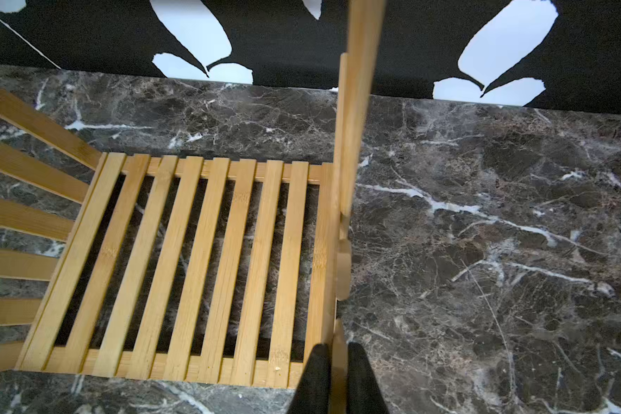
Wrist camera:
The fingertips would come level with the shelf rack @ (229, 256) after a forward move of 14 cm.
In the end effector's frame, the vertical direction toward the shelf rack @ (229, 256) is down.
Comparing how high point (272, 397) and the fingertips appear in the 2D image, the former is lower.
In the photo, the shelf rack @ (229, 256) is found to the left of the gripper.
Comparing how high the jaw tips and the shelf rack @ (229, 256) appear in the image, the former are lower.
